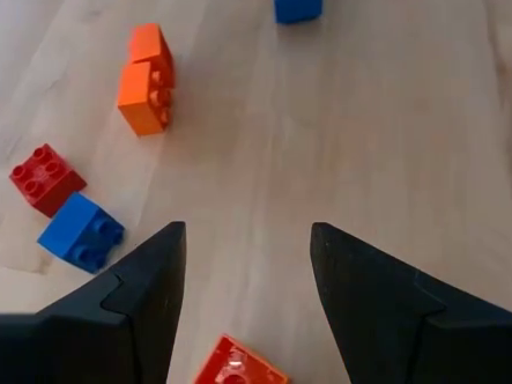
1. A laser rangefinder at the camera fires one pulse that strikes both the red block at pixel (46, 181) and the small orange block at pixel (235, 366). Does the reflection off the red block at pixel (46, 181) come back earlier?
No.
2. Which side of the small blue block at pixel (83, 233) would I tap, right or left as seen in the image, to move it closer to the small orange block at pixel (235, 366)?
Left.
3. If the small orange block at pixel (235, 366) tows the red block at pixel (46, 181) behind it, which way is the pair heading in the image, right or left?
Right.
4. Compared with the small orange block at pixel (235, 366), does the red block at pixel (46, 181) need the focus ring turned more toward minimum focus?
No.
